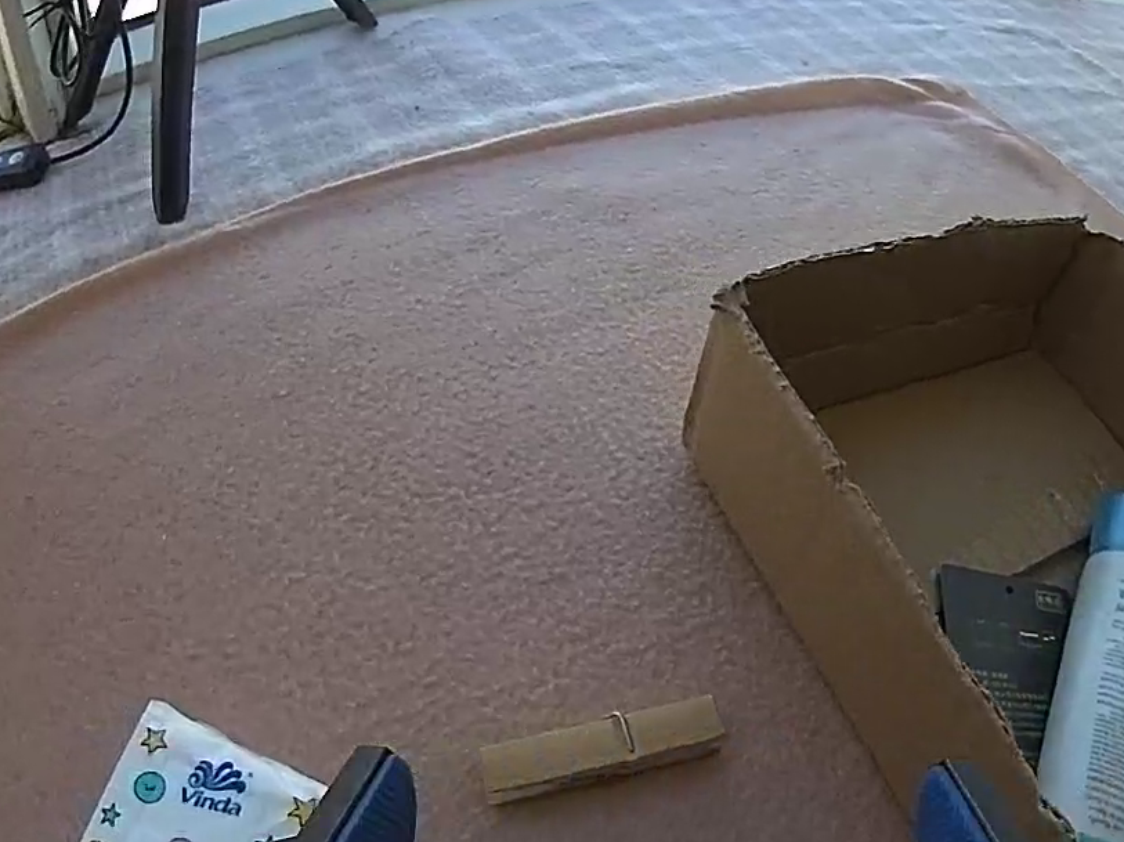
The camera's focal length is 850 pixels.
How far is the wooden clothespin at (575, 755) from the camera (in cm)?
20.6
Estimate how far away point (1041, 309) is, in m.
0.297
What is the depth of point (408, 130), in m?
0.344
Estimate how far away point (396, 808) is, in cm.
10.4
